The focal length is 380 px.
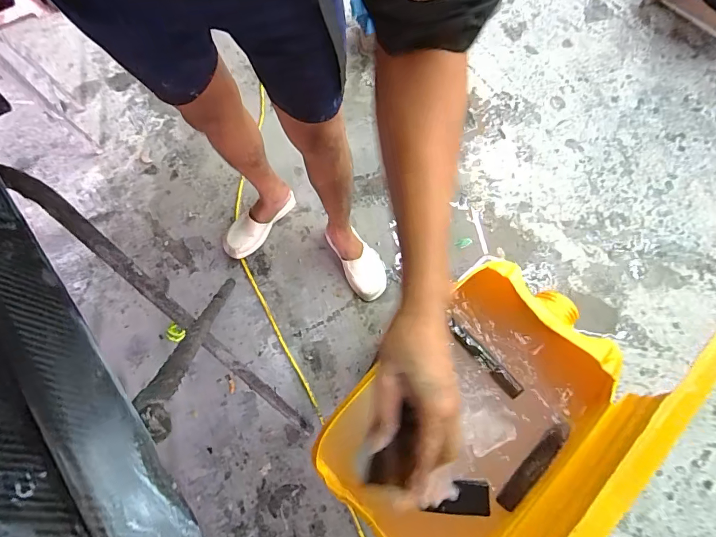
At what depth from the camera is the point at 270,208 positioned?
111.8 centimetres

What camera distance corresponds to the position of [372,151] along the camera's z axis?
1345mm

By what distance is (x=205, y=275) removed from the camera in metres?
1.14

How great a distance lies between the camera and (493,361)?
566mm

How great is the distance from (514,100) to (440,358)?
1.27 metres

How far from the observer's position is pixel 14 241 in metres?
0.28

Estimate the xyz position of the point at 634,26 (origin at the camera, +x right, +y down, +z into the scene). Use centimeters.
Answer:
(99.2, -87.0, 137.8)

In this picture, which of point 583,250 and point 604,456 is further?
point 583,250

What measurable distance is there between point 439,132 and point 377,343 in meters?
0.80

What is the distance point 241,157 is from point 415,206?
66.1 cm

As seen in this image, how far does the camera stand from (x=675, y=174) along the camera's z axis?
1.17 m

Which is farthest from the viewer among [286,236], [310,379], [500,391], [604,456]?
[286,236]

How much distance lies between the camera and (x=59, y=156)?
126.9 cm

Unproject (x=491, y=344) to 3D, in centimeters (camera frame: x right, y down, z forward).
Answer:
(19.9, 11.4, 57.3)

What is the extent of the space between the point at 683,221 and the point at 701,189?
130 millimetres

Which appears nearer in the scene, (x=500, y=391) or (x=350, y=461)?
(x=500, y=391)

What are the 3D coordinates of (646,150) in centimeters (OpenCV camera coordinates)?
(92.0, -37.6, 122.3)

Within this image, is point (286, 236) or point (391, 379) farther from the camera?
point (286, 236)

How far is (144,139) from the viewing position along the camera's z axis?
51.71 inches

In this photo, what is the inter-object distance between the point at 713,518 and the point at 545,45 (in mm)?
1493

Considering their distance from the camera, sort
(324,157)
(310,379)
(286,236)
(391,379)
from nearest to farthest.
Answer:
(391,379) → (324,157) → (310,379) → (286,236)

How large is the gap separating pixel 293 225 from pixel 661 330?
3.490ft

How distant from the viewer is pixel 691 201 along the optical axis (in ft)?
3.73
